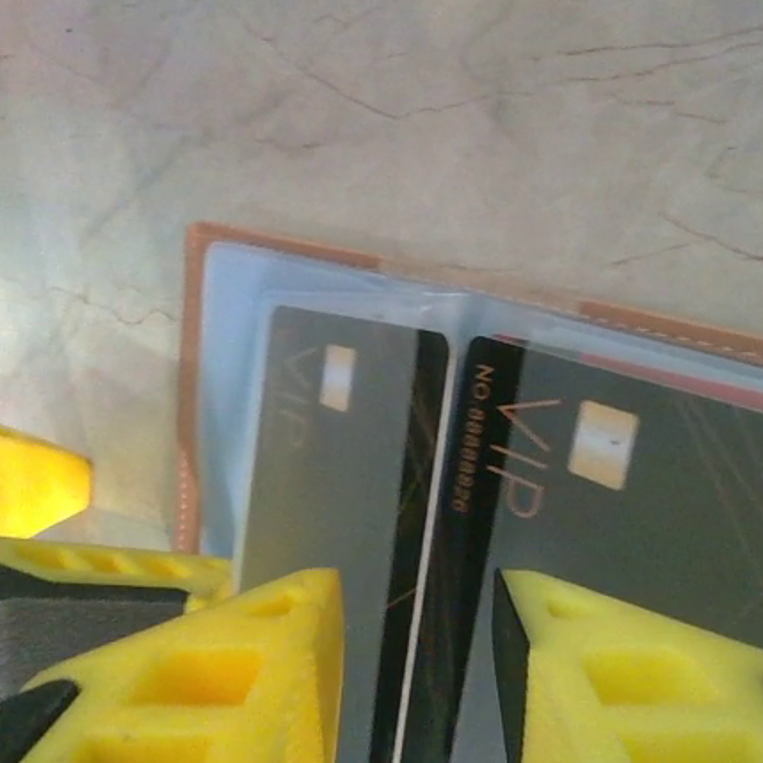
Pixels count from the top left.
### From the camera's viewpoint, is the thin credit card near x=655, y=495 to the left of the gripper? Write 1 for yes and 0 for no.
0

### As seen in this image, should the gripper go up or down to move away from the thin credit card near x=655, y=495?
down

